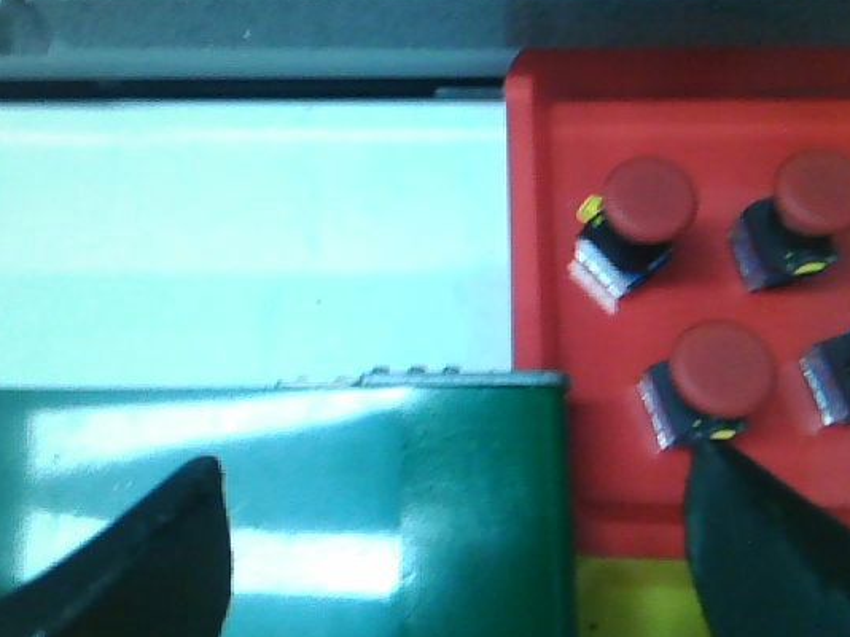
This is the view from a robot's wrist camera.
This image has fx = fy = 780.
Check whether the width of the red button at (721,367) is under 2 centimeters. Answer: no
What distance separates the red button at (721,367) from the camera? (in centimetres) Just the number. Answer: 29.0
